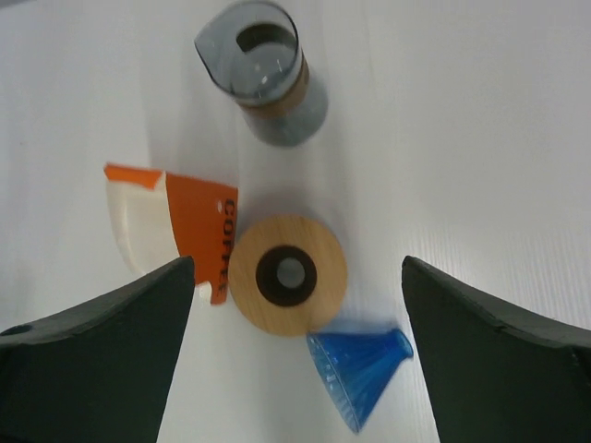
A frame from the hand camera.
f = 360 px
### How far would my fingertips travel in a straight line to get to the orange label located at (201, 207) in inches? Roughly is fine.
about 7 in

